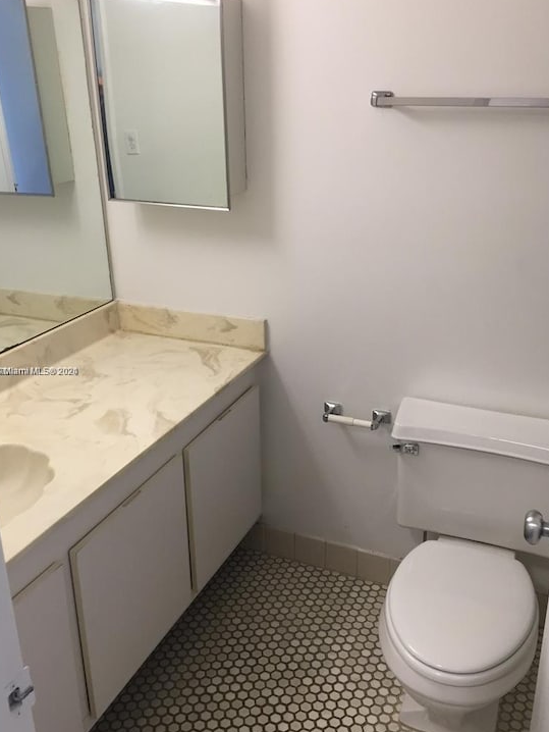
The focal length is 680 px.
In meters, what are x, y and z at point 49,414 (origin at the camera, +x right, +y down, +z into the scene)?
(-0.58, 0.12, 1.75)

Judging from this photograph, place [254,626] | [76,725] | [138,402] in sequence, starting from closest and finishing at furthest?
[76,725]
[138,402]
[254,626]

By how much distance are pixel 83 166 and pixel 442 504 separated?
57.0 inches

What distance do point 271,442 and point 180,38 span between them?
124 centimetres

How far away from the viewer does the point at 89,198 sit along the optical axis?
2.11 metres

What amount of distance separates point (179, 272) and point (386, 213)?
689 mm

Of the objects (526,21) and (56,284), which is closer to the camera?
(526,21)

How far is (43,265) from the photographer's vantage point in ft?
6.55

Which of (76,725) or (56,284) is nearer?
(76,725)

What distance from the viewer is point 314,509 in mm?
2309

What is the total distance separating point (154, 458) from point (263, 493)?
790 mm

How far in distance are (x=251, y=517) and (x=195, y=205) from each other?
1.04 metres

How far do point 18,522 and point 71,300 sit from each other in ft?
3.19

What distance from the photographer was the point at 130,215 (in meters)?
2.15

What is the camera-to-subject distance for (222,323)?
2155 mm

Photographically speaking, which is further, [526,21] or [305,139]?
[305,139]

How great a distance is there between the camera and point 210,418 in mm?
1923

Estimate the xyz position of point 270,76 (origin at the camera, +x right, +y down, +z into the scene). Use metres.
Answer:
(-0.01, -0.78, 1.85)

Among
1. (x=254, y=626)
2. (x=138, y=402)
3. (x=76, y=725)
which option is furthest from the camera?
(x=254, y=626)

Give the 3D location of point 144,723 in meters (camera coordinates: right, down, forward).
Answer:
(-0.35, 0.95, 1.82)

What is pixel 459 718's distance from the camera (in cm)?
174

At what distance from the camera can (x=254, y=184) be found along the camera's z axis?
1.97 meters

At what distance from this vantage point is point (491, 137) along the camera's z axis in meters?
1.68
